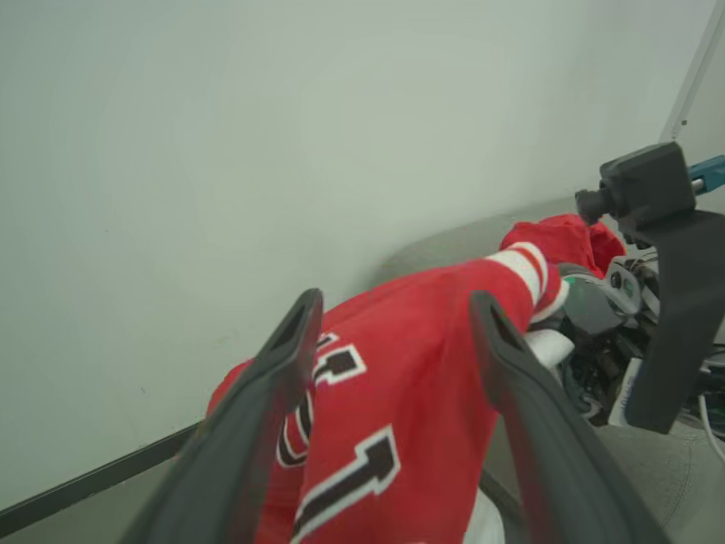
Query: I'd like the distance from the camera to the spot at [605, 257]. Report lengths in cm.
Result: 44.1 cm
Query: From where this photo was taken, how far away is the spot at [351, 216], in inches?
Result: 25.2 in
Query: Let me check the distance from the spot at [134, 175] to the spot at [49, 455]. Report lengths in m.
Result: 0.402 m
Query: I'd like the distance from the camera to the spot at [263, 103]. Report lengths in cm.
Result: 46.9 cm
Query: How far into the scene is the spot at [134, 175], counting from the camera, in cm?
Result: 42.0 cm
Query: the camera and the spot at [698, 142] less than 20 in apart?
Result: No
